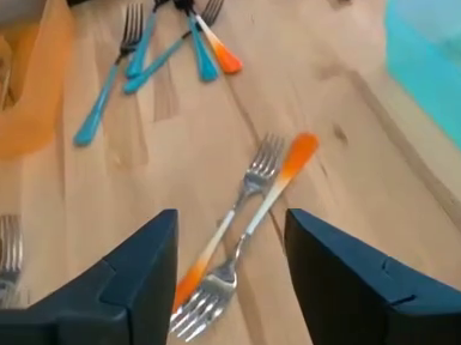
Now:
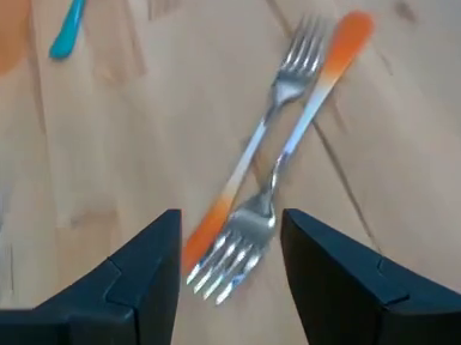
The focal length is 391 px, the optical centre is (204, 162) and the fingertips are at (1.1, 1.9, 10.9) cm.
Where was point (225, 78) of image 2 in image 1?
[207, 172]
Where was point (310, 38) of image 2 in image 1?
[272, 149]
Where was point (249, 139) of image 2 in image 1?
[222, 220]
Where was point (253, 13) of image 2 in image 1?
[232, 126]
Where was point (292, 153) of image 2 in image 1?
[252, 234]
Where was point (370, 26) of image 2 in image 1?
[315, 145]
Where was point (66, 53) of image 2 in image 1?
[87, 141]
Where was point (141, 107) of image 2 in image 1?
[142, 188]
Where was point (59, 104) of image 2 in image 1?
[77, 181]
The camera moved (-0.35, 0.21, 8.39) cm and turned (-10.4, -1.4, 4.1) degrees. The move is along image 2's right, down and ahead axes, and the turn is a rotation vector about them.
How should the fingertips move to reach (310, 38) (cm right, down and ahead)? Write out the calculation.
Same point in image 1: (272, 149)
Lens distortion: small
Corrected for the turn = (272, 149) rotated by (10.4, 1.4, -4.1) degrees = (280, 71)
Parallax in y = 71 - 38 = 33 px
Pixels from centre = 71 - 162 = -91 px
Depth = (focal length * move down - pixels from centre * move ahead) / parallax = (391 * 0.21 - (-91) * 8.39) / 33 = (82.11 - (-763.49)) / 33 = 845.6 / 33 = 25.6 cm
Right of the camera = (x - centre x) * depth / focal length = (310 - 204) * 25.6 / 391 = 6.9 cm
Down from the camera = (y - centre y) * depth / focal length = (38 - 162) * 25.6 / 391 = -8.1 cm
Offset = (right, down, depth) - fingertips = (6.9, -8.1, 25.6) - (1.1, 1.9, 10.9) = (5.8, -10.0, 14.7) cm
Would the fingertips close on that exact spot? no
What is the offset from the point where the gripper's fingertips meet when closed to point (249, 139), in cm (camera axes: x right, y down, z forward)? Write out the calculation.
Same point in image 1: (222, 220)
Lens distortion: small
Corrected for the turn = (222, 220) rotated by (10.4, 1.4, -4.1) degrees = (233, 147)
Parallax in x = 233 - 249 = -16 px
Pixels from centre = 233 - 204 = 29 px
Depth = (focal length * move right - pixels from centre * move ahead) / parallax = (391 * (-0.35) - 29 * 8.39) / (-16) = (-136.85 - 243.31) / (-16) = -380.16 / (-16) = 23.8 cm
Right of the camera = (x - centre x) * depth / focal length = (249 - 204) * 23.8 / 391 = 2.7 cm
Down from the camera = (y - centre y) * depth / focal length = (139 - 162) * 23.8 / 391 = -1.4 cm
Offset = (right, down, depth) - fingertips = (2.7, -1.4, 23.8) - (1.1, 1.9, 10.9) = (1.6, -3.3, 12.9) cm
Would the fingertips close on that exact spot? no
